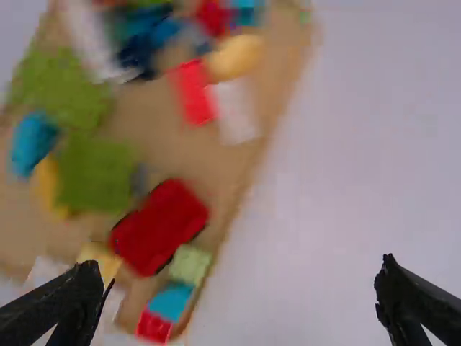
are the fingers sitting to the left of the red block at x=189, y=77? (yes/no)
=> No
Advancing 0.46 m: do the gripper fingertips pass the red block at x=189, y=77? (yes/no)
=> Yes
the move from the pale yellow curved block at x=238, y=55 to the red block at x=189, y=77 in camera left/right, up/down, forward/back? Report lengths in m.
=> 0.049 m left, 0.014 m down, 0.019 m forward
